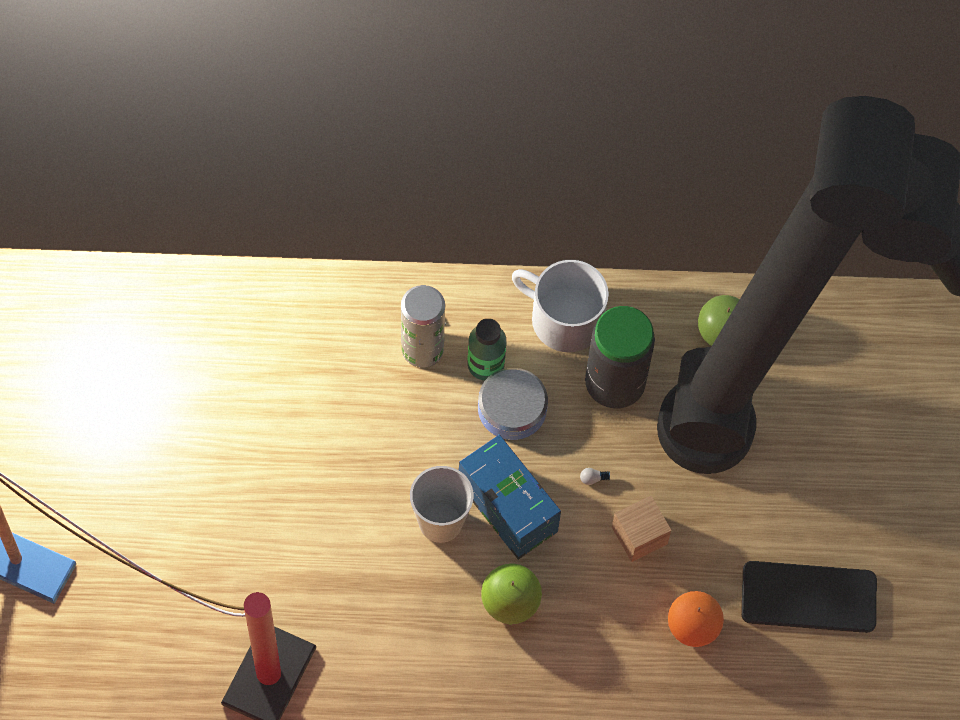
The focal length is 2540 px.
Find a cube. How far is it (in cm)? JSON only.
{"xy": [641, 528], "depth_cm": 302.1}
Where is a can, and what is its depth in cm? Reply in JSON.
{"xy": [422, 326], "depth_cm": 303.7}
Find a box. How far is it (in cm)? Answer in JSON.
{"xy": [510, 497], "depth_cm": 300.8}
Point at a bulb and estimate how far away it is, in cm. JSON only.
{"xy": [593, 476], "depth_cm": 308.0}
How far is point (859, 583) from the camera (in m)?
3.044
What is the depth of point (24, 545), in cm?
303.0
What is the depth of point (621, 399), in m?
3.106
